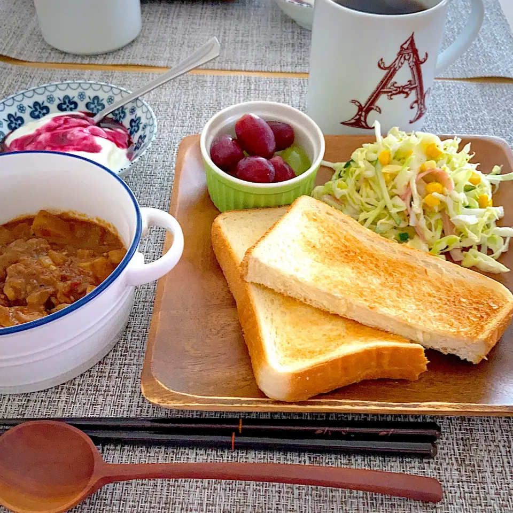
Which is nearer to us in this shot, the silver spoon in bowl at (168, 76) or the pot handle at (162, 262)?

pot handle

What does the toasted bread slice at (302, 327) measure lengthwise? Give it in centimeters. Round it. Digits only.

13

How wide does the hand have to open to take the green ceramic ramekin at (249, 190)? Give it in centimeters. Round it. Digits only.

7

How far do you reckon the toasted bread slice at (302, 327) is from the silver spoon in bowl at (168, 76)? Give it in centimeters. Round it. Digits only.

21

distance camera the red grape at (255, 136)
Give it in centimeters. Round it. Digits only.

43

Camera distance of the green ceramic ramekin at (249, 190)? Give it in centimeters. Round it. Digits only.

43

